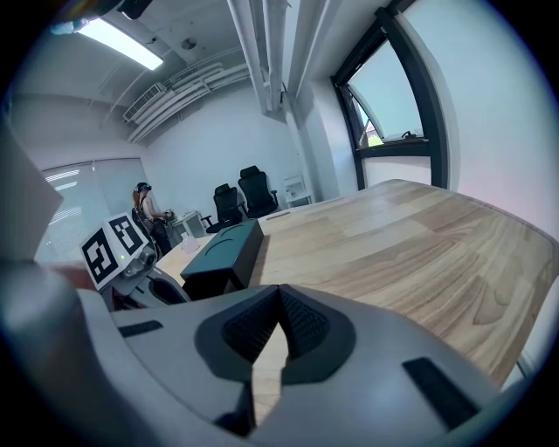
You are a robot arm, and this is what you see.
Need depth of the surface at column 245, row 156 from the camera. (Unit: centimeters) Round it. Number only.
226
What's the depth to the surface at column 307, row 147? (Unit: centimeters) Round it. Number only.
207
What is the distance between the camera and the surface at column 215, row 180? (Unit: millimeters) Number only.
2376
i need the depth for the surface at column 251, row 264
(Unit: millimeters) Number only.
308
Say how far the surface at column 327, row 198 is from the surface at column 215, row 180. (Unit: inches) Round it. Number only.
83
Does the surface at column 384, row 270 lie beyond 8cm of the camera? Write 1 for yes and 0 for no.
1
